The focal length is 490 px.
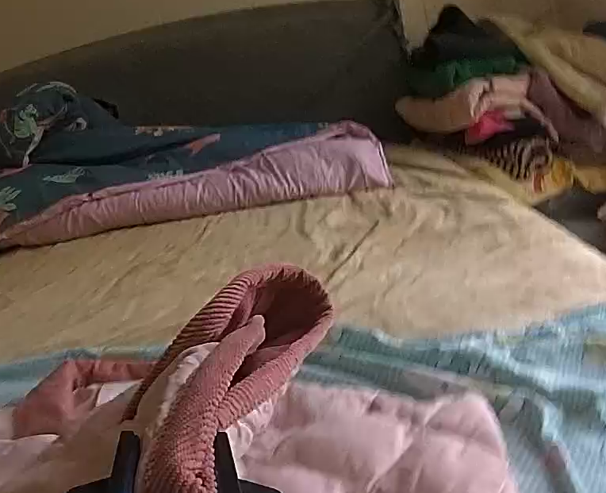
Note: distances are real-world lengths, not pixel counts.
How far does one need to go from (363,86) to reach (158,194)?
41.94 inches

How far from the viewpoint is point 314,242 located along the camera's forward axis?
0.860m

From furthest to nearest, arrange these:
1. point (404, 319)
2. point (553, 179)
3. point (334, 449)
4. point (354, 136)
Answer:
point (553, 179) > point (354, 136) > point (404, 319) > point (334, 449)

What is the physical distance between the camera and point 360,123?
6.123ft

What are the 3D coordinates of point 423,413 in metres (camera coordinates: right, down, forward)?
(0.090, 0.113, 0.327)

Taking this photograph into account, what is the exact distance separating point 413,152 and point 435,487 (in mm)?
1393

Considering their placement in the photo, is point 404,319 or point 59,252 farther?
point 59,252

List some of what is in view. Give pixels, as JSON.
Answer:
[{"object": "ribbed cuff", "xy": [217, 394]}]

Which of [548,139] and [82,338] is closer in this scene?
[82,338]

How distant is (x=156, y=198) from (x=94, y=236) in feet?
0.623

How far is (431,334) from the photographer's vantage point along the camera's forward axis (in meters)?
0.538

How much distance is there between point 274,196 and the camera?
3.755 feet

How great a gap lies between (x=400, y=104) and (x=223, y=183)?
3.264 ft

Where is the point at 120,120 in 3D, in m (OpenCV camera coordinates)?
(-0.675, -0.508, 1.758)

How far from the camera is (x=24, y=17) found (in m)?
1.796

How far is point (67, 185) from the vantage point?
1143mm

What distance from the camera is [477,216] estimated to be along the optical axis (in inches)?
35.02

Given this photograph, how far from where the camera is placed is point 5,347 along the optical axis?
0.596 metres
